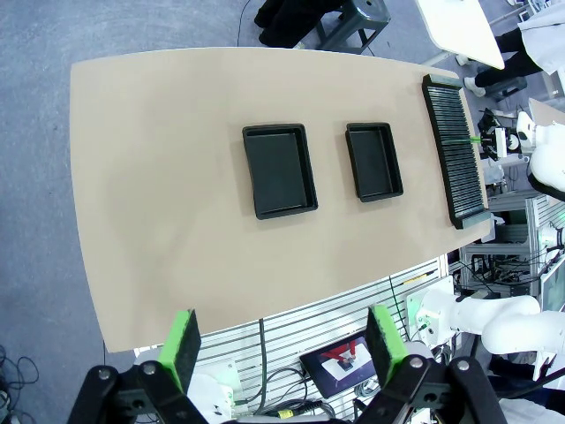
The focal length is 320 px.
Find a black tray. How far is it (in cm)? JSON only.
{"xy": [369, 140], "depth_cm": 77.0}
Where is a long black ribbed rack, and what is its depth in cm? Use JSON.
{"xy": [468, 211], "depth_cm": 88.9}
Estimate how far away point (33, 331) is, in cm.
110.3
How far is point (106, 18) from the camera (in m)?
1.26
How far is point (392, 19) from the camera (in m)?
2.06
